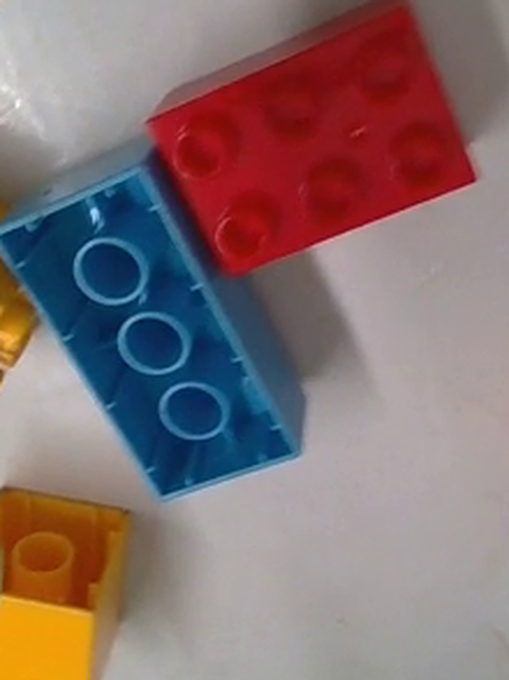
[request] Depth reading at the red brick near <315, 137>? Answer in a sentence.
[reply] The distance from the camera to the red brick near <315, 137> is 147 millimeters.
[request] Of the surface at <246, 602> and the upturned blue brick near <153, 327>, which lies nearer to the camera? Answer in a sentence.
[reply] Measured from the camera, the closer of the surface at <246, 602> and the upturned blue brick near <153, 327> is the upturned blue brick near <153, 327>.
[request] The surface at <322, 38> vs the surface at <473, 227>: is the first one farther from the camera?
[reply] no
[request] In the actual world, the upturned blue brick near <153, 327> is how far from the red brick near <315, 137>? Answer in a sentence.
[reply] The red brick near <315, 137> lies at a distance from the upturned blue brick near <153, 327> of about 48 millimeters.
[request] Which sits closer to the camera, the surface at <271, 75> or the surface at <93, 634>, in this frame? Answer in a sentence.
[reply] In this photo, of the surface at <271, 75> and the surface at <93, 634>, the one closer to the camera is the surface at <271, 75>.
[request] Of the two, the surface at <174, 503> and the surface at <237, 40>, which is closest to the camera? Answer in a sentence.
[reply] Between the surface at <174, 503> and the surface at <237, 40>, the one that comes first in depth is the surface at <237, 40>.
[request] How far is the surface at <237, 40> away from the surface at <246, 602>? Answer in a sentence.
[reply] The real-world distance between the surface at <237, 40> and the surface at <246, 602> is approximately 136 millimeters.
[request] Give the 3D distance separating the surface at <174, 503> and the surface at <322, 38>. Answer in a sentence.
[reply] Going straight from the surface at <174, 503> to the surface at <322, 38> covers 116 millimeters.
